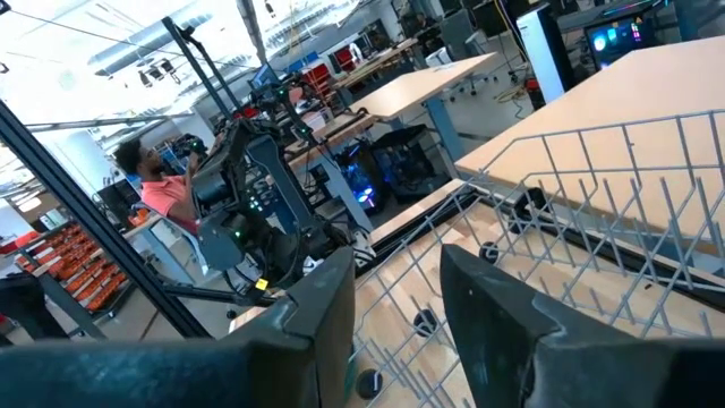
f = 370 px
spatial distance the spot at pixel (619, 211) to the spot at pixel (515, 312) (inches): 26.0
deeper object, the spot at pixel (202, 217) vs the spot at pixel (462, 326): spot at pixel (202, 217)
the spot at pixel (515, 312) camera distance (inches): 2.6
viewer distance to the spot at pixel (619, 211) (inches): 23.5
the spot at pixel (504, 319) camera distance (inches): 2.7
nearest pick (the spot at pixel (607, 37), the spot at pixel (338, 331)): spot at pixel (338, 331)
